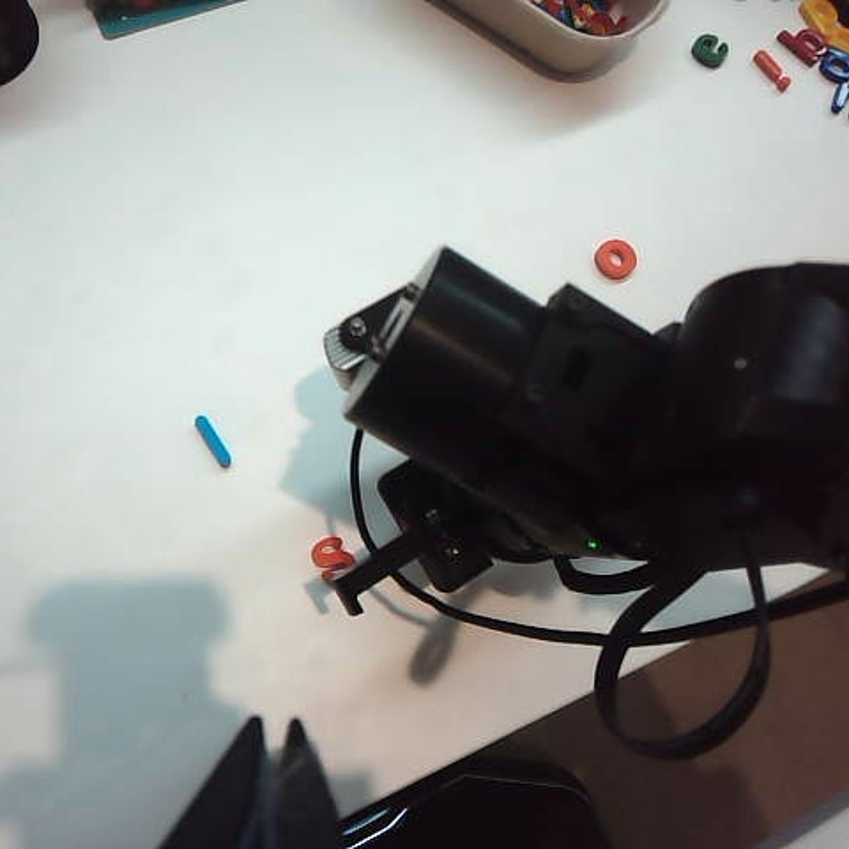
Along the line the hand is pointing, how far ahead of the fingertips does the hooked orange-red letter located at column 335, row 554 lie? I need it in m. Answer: 0.274 m
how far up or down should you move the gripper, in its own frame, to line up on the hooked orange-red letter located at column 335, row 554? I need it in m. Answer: 0.186 m down
